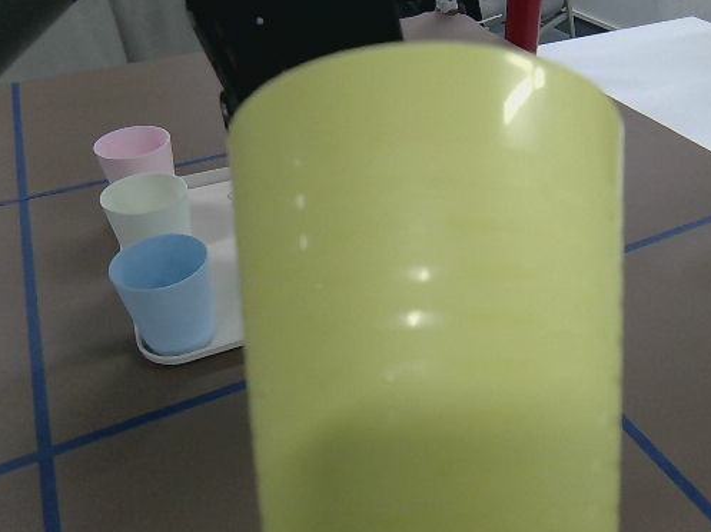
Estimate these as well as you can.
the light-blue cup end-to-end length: 10.1cm
